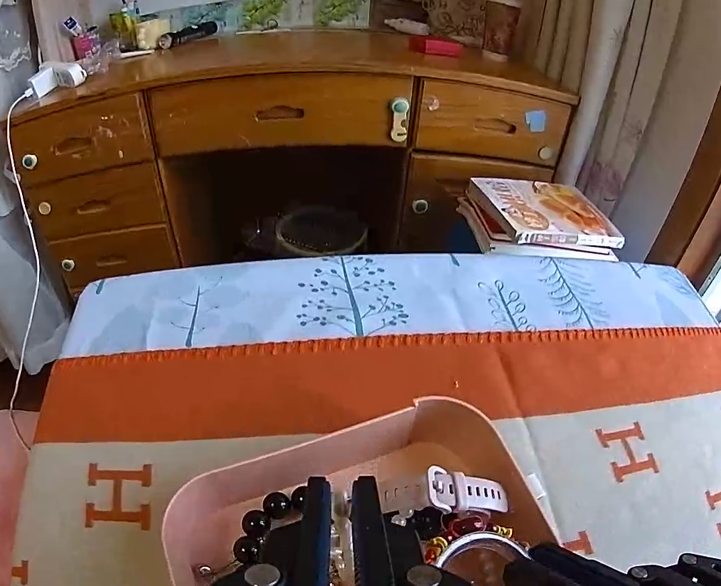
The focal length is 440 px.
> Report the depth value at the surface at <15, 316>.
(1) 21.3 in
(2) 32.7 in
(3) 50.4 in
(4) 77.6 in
2
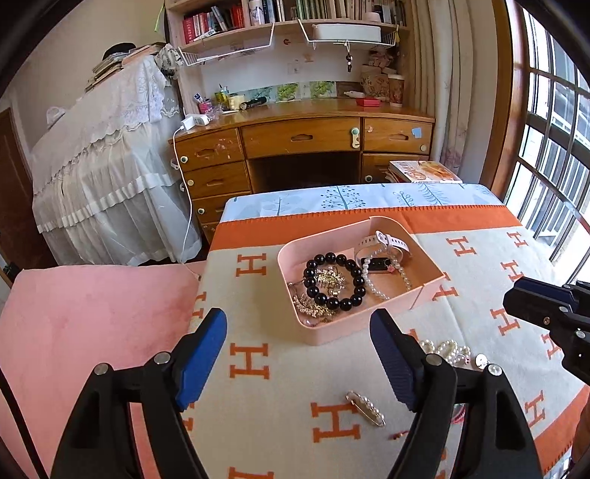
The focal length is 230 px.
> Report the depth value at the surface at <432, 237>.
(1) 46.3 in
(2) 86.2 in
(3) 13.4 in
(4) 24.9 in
3
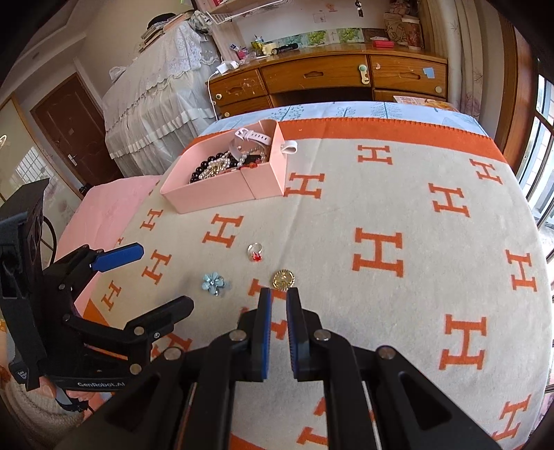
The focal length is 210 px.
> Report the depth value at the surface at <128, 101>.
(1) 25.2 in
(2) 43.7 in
2
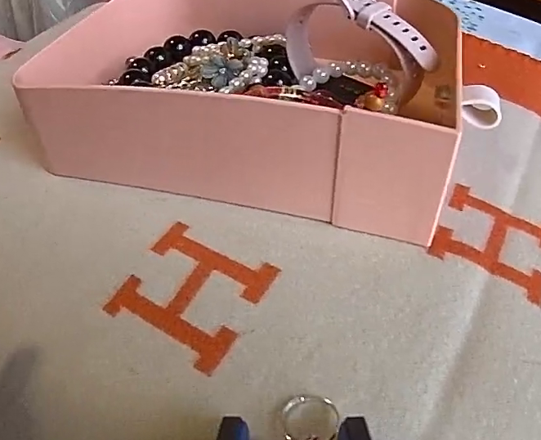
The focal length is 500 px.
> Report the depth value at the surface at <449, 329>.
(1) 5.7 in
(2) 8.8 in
1
